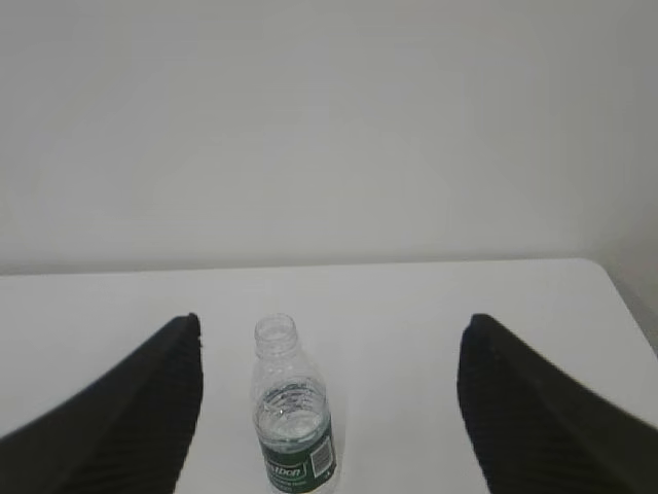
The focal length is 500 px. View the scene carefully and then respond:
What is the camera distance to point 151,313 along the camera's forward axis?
65.1 centimetres

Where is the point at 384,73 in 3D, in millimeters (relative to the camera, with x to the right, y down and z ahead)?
(58, -171, 558)

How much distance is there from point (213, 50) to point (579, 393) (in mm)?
549

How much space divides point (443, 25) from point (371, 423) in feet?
1.324

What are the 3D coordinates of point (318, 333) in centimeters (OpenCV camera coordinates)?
(-1.5, 12.3, 58.8)

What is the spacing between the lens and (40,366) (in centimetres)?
58.7

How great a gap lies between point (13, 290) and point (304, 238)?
1.384ft

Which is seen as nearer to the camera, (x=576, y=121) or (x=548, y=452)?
(x=548, y=452)

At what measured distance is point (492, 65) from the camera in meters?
0.545

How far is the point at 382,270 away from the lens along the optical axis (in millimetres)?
679

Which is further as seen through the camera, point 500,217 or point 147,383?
point 500,217

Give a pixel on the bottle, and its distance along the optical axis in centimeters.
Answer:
(293, 426), 36.9 centimeters

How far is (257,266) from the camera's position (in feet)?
2.407

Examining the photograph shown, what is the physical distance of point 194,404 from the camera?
0.109 meters

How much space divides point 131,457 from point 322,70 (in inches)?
20.66

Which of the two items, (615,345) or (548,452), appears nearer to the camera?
(548,452)

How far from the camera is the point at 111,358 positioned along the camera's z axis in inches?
23.06

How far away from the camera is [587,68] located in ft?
1.774
